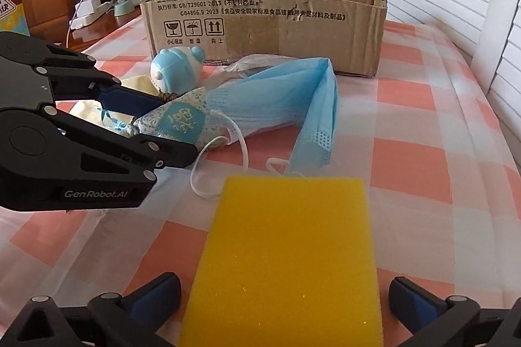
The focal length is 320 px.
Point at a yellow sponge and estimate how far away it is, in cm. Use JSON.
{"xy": [286, 290], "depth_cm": 11.4}
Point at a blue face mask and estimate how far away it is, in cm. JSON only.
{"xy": [295, 93], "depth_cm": 19.5}
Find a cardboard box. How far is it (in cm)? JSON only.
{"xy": [235, 14], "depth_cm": 26.5}
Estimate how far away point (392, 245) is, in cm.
16.6
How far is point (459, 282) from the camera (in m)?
0.150
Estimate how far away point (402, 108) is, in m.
0.259
